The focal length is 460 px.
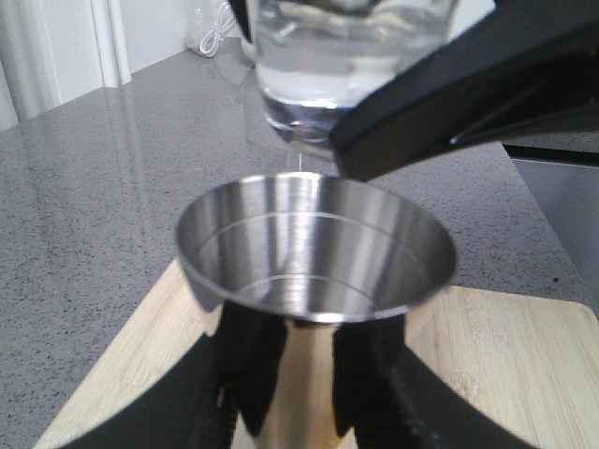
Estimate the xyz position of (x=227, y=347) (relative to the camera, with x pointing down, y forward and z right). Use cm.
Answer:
(2.2, 7.0, -1.1)

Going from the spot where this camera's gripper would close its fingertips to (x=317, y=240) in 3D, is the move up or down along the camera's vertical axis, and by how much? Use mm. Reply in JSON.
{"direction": "up", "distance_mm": 25}

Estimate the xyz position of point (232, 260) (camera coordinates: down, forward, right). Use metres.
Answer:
(0.011, 0.095, -0.014)

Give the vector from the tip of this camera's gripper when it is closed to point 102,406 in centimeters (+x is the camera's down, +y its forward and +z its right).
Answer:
(6.2, 10.5, -9.3)

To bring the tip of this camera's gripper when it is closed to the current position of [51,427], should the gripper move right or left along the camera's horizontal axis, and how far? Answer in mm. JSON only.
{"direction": "left", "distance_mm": 111}

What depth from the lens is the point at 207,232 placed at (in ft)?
0.289

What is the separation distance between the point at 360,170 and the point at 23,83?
67.0 centimetres

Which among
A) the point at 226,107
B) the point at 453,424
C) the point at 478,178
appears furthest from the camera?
the point at 226,107

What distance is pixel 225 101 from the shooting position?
29.12 inches

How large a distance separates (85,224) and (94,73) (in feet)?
1.498

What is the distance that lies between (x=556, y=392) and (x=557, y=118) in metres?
0.190

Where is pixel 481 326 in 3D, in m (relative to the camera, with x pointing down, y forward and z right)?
(0.073, 0.279, 0.109)

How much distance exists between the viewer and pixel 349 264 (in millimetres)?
102

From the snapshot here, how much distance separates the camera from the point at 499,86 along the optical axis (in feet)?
0.284

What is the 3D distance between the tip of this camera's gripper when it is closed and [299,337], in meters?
0.057

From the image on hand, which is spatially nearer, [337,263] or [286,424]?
[286,424]

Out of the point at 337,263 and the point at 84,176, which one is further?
the point at 84,176

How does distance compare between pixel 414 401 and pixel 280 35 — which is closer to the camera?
pixel 414 401

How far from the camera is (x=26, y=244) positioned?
1.200 ft

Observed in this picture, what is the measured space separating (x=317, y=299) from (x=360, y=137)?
0.125ft

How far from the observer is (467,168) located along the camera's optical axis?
53.6 centimetres

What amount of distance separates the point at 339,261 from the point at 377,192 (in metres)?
0.018

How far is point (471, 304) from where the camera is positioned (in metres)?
0.297

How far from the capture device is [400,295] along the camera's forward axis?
0.093 meters

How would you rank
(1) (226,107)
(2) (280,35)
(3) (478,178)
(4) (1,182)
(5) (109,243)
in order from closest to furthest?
(2) (280,35) < (5) (109,243) < (4) (1,182) < (3) (478,178) < (1) (226,107)

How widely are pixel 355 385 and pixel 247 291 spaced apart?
0.036 m

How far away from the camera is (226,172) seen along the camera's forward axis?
502 mm
